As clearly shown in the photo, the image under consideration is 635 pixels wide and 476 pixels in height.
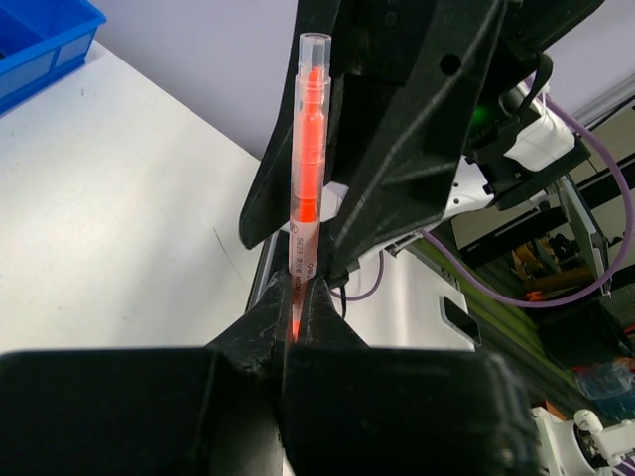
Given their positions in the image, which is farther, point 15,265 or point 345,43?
point 15,265

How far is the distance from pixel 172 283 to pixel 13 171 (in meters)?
0.21

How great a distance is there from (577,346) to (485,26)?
4381 mm

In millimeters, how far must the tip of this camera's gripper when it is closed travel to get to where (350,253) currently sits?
34

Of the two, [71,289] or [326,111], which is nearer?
[326,111]

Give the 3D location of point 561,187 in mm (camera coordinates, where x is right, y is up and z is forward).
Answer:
(491, 109, 779)

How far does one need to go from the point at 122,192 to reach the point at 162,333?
0.20m

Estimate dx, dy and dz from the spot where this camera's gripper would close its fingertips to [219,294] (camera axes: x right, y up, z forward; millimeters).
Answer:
(-127, -54, 379)

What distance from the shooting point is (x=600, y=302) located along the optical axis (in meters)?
3.67

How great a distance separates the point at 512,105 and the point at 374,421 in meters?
0.30

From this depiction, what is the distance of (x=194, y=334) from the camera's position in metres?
0.47

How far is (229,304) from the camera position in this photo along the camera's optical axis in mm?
531

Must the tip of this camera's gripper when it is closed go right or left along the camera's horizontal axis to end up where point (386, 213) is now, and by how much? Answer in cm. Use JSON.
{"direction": "right", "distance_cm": 3.1}

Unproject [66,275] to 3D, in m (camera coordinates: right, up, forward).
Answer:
(-0.265, -0.036, 0.409)

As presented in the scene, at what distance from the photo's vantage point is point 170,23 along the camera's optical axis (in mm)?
624

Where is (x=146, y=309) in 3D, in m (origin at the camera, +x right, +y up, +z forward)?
(-0.198, -0.079, 0.448)

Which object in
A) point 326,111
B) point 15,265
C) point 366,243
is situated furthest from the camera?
point 15,265

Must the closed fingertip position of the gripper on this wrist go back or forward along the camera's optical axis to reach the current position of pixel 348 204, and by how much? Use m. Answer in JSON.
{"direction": "back", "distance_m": 0.027}

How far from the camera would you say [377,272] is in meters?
0.82

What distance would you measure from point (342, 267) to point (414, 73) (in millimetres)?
70

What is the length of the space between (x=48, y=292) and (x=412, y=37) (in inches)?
16.16

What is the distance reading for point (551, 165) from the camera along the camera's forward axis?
0.45m

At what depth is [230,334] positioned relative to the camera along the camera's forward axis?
0.291 feet

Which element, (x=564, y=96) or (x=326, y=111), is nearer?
(x=326, y=111)

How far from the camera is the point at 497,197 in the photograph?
0.50 meters

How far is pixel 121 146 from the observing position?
1.779 feet

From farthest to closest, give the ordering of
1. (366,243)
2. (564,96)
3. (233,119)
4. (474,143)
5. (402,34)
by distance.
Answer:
(233,119) > (564,96) > (474,143) > (402,34) > (366,243)
